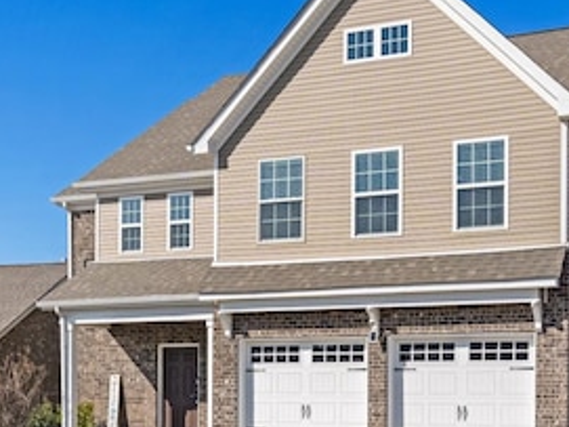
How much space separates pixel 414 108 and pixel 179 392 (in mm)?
8607

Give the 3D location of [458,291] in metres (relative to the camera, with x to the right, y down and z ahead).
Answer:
(3.08, 1.38, 19.47)

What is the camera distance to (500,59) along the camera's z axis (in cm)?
2061

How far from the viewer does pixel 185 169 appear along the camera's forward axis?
25271 millimetres

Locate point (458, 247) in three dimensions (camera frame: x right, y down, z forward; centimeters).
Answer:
(325, 63, 2063)

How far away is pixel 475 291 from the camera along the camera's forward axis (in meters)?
19.4

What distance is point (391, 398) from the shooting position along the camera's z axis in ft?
66.9

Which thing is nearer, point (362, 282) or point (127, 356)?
point (362, 282)

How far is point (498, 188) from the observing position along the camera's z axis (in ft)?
67.1

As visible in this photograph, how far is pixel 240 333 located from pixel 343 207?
3220 mm

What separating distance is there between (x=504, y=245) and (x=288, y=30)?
609cm

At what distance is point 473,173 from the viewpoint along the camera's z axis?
67.8 ft

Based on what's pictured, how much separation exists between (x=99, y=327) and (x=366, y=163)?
779 centimetres

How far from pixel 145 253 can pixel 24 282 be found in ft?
26.8

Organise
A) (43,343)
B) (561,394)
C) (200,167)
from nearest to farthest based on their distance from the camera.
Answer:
(561,394) → (200,167) → (43,343)

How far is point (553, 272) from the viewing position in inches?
742

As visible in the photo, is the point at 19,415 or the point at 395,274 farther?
the point at 19,415

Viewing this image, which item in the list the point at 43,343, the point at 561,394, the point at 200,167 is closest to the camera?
the point at 561,394

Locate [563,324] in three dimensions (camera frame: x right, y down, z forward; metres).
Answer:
(4.85, 1.94, 19.18)

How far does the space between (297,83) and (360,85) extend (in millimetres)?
1347

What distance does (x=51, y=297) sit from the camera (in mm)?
24361

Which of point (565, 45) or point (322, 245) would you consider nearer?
point (322, 245)

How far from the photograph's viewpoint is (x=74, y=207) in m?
27.7
